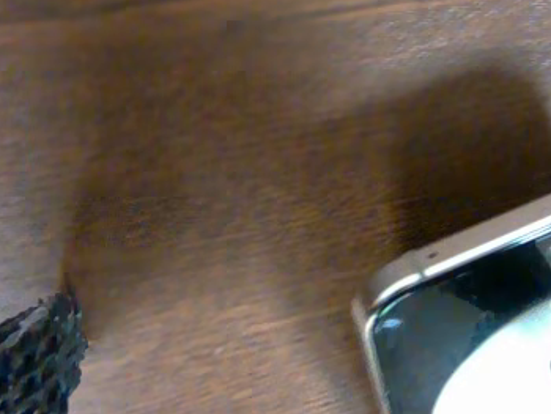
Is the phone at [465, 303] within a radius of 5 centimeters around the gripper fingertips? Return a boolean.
true

